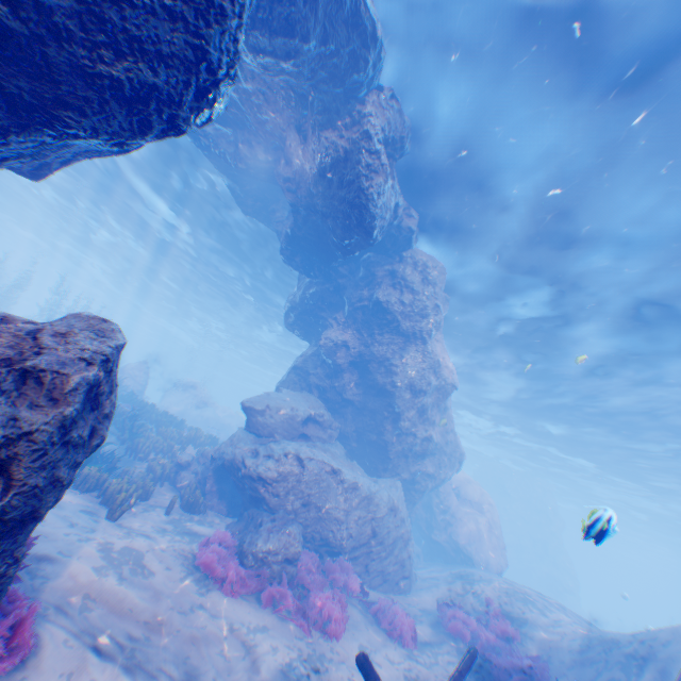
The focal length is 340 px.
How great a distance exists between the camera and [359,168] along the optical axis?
8719 mm

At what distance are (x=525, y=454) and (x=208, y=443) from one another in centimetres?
3402

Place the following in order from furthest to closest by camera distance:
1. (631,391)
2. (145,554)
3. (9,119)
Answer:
(631,391)
(145,554)
(9,119)

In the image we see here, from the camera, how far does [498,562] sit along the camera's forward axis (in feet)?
61.8

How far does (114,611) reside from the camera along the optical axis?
18.4 ft

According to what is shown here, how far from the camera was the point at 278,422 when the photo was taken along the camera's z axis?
12.9m

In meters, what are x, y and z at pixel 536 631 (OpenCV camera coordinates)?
(6.30, 9.33, 10.92)

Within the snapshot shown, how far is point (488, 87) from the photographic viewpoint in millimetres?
8438

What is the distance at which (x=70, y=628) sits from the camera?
4.91 m

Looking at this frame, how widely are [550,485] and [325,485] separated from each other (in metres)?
45.2

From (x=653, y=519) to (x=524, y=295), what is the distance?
44.3 m

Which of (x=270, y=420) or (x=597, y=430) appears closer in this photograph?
(x=270, y=420)

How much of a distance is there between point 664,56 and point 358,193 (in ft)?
21.7

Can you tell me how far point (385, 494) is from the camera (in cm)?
1246

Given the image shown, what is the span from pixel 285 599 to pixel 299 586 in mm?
1129

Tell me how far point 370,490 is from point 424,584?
541 centimetres

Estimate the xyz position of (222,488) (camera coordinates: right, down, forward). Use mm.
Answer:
(-4268, 5388, 12359)

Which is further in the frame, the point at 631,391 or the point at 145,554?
the point at 631,391

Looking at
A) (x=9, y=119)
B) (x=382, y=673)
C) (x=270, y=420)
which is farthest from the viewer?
(x=270, y=420)

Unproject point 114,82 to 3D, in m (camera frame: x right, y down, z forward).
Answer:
(-2.44, -2.78, 3.67)

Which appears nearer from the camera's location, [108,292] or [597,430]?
[597,430]

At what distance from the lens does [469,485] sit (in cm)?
2247

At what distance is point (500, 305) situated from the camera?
1591 cm
